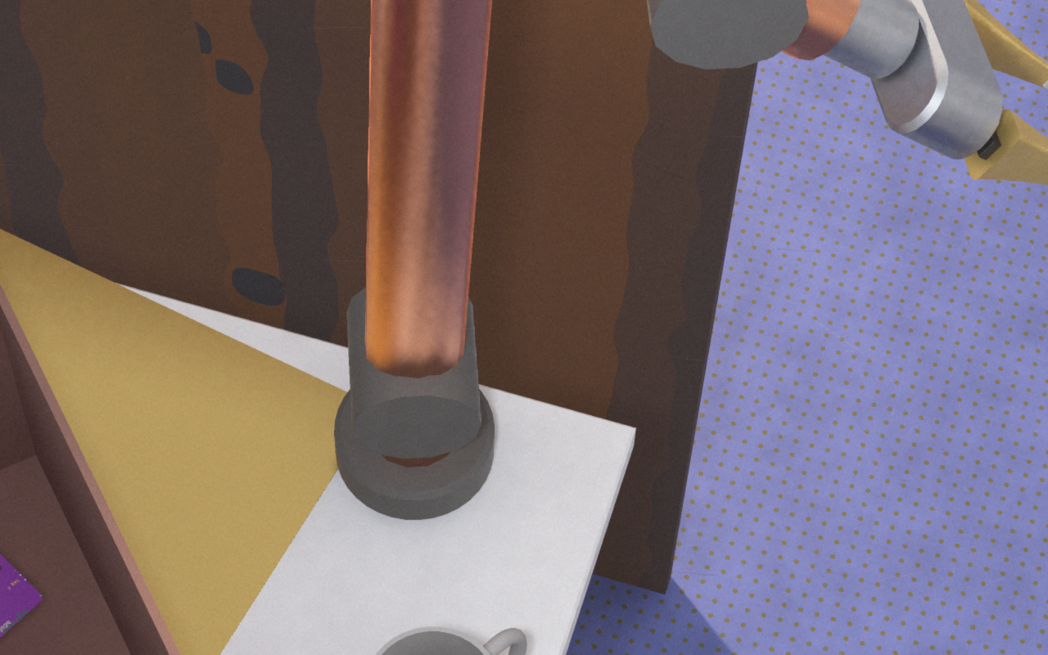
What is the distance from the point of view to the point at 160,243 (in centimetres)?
215.7

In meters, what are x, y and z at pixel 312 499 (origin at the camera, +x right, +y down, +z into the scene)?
(-0.136, 0.110, 1.671)

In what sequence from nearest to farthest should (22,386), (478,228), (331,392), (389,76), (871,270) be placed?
(389,76)
(22,386)
(331,392)
(478,228)
(871,270)

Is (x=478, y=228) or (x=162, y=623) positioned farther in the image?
(x=478, y=228)

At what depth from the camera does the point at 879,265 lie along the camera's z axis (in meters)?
2.61

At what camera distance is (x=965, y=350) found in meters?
2.56

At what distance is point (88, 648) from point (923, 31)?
2.129 ft

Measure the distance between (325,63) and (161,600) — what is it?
0.44 m

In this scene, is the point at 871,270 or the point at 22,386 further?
the point at 871,270

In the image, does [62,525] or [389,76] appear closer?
[389,76]

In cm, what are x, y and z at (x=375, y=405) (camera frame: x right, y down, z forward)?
(-8.9, 4.7, 154.9)

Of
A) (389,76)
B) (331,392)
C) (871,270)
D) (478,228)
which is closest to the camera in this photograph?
(389,76)

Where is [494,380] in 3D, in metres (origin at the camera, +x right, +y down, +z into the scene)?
(-0.024, 0.044, 2.179)

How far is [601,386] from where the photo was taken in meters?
2.13

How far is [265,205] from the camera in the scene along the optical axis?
6.748 feet

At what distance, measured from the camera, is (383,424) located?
156.9 cm

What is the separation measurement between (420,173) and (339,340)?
2.770 ft

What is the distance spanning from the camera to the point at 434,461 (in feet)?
5.40

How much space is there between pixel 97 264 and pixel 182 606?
651 millimetres

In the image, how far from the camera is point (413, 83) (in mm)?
1303

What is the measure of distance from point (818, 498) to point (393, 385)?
1.00 meters

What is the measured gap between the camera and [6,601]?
149.4 centimetres

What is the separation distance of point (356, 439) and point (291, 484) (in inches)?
4.34
